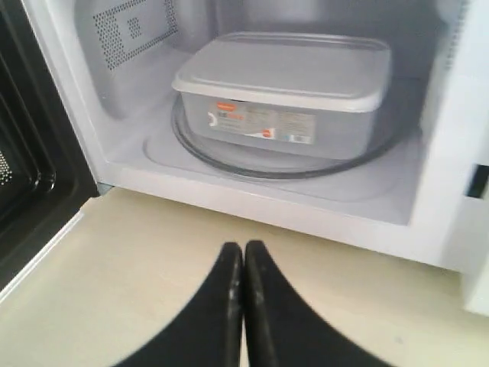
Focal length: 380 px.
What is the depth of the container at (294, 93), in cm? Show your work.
True size: about 17.7 cm
Edge pixels: (174, 80), (381, 102)
Size in pixels = sqrt((381 - 174)^2 + (102 - 80)^2) = 208 px
Depth = focal length * true size / size in pixels = 380 * 17.7 / 208 = 32.3 cm
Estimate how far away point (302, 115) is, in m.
0.315
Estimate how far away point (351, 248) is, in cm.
33.2
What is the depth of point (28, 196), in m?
0.319
